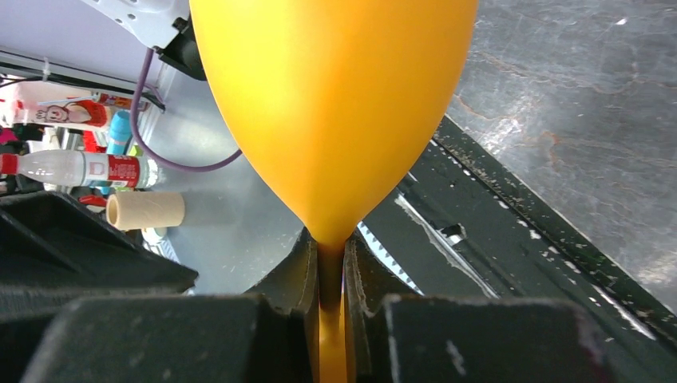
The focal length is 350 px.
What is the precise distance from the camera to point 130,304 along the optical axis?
3.4 cm

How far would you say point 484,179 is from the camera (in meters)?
0.301

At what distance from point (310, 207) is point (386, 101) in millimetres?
40

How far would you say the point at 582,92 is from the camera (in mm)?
255

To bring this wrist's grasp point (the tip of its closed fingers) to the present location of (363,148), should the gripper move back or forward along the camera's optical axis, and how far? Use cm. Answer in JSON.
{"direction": "back", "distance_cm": 6.4}

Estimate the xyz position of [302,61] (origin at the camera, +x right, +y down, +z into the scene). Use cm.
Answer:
(-0.7, -2.8, 7.3)

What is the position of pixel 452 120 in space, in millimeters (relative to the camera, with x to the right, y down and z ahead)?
(107, -67, 318)

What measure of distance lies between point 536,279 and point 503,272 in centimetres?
2.5

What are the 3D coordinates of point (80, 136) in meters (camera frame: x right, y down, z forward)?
(-0.802, -0.175, 1.066)

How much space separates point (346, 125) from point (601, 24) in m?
0.274

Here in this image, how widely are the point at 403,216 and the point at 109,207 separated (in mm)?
481

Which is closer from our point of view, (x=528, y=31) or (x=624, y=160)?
(x=624, y=160)

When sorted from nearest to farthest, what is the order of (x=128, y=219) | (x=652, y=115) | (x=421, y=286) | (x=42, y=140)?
(x=652, y=115) → (x=421, y=286) → (x=128, y=219) → (x=42, y=140)

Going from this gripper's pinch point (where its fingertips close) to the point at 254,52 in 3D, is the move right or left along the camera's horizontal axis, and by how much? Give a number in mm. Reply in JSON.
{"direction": "left", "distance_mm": 17}

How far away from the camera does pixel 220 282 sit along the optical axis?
0.548m

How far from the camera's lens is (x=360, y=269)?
0.308 ft

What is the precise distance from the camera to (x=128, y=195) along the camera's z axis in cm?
55.5

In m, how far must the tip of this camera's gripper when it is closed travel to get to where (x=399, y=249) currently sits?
0.211

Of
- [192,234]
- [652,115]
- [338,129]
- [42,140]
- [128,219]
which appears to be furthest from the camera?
[42,140]

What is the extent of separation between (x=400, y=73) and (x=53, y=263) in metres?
0.136

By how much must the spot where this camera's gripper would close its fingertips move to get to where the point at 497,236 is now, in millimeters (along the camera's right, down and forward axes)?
(137, 20, 141)

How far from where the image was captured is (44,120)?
0.730 metres

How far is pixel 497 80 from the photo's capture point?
0.292 metres

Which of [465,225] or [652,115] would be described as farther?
[465,225]

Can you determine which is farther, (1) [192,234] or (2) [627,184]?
(1) [192,234]

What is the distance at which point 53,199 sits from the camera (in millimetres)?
148

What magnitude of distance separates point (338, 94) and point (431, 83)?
2.3 cm
